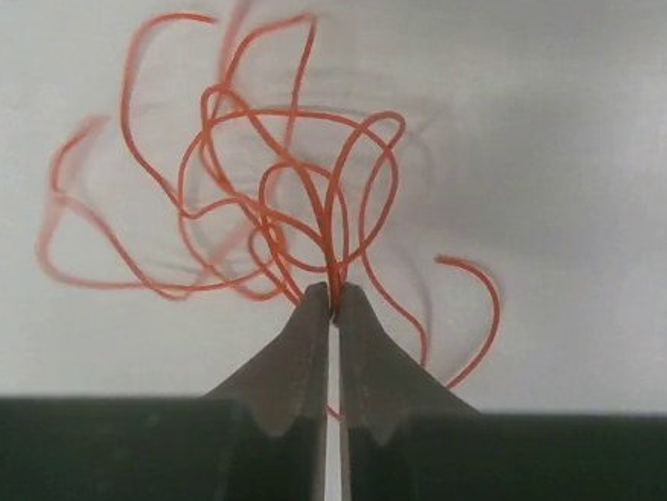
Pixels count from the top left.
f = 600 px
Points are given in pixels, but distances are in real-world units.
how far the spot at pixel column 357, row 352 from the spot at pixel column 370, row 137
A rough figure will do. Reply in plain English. Looks like 0.13 m.
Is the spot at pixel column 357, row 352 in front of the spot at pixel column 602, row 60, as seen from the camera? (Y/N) Y
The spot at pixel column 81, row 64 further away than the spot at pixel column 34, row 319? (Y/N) N
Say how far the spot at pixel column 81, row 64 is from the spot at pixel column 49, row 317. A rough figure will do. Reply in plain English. Around 0.12 m, point to point.
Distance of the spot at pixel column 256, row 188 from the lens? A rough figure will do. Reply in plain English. Its depth is about 0.23 m.
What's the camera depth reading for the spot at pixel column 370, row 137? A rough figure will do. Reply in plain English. 0.21 m.
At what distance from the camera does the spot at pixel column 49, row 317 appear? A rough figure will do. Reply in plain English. 0.28 m from the camera.
